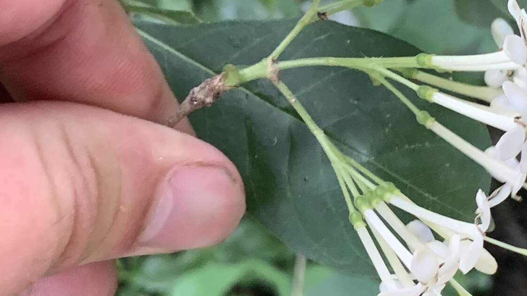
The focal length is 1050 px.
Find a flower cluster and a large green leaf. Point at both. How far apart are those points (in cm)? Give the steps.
Flower cluster: at (498, 103), depth: about 14.0 cm
Large green leaf: at (289, 142), depth: about 16.1 cm
Offset in the image plane: about 3.0 cm
Depth offset = 16.1 - 14.0 = 2.1 cm
Straight-line distance = sqrt(offset in the image plane^2 + depth offset^2) = sqrt(3.0^2 + 2.1^2) = 3.7 cm
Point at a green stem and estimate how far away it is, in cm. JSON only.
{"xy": [321, 140], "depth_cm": 14.1}
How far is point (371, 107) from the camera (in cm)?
15.7
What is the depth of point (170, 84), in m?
0.173
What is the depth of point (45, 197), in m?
0.139
